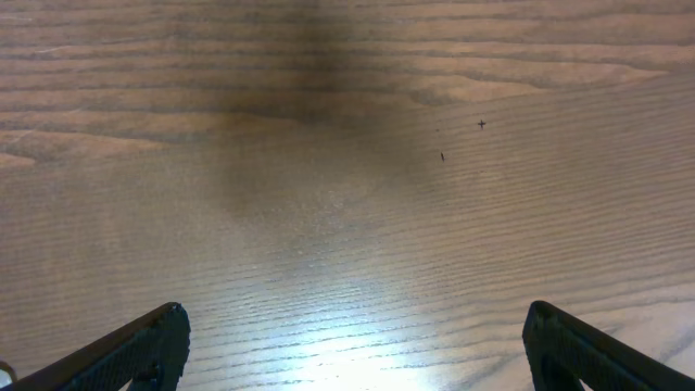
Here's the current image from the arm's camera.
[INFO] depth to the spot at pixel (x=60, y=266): 20.9cm
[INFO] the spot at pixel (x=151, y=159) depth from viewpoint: 22.0cm
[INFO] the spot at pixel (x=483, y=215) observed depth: 24.5cm
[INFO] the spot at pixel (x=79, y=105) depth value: 21.6cm
